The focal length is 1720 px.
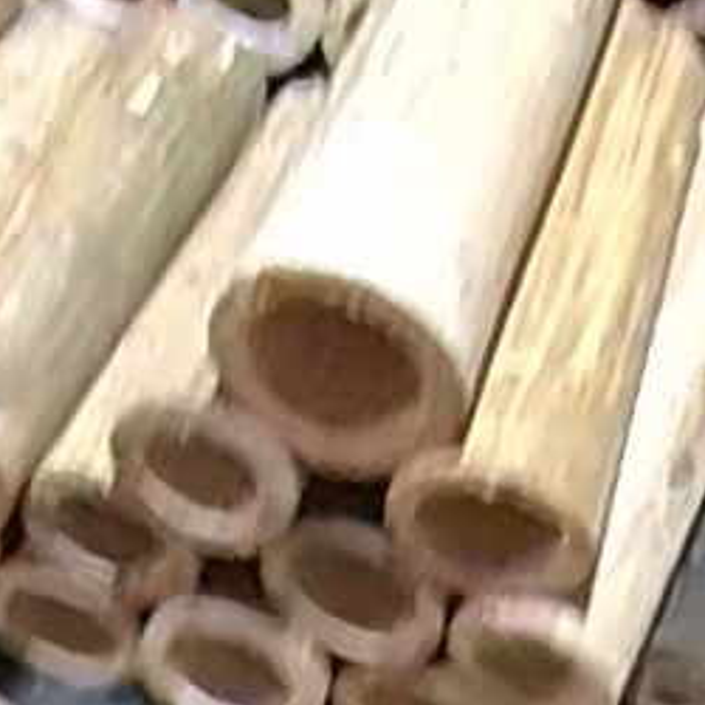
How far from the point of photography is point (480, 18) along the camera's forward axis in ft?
1.371

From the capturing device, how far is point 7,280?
1.458ft

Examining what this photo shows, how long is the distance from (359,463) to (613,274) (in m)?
0.083

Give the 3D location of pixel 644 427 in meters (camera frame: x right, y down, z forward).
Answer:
(0.074, 0.019, 0.440)

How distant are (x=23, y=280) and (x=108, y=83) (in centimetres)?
8.8

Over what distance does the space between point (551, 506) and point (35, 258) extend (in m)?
0.157

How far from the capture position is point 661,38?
19.57 inches

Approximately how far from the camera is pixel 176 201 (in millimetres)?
490

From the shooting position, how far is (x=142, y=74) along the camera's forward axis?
1.664 feet

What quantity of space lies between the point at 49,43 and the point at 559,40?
0.654 ft

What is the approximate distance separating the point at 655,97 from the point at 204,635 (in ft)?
0.624

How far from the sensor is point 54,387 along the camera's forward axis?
1.445ft

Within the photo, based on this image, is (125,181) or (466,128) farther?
(125,181)

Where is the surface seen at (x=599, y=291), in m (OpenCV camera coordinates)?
(0.059, -0.014, 0.421)

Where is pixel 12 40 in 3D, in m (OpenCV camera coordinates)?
(-0.110, -0.101, 0.562)

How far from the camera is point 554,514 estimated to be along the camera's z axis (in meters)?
0.383

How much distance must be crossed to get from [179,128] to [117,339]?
0.237ft

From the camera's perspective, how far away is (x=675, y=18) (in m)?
0.504

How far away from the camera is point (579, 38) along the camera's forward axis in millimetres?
439
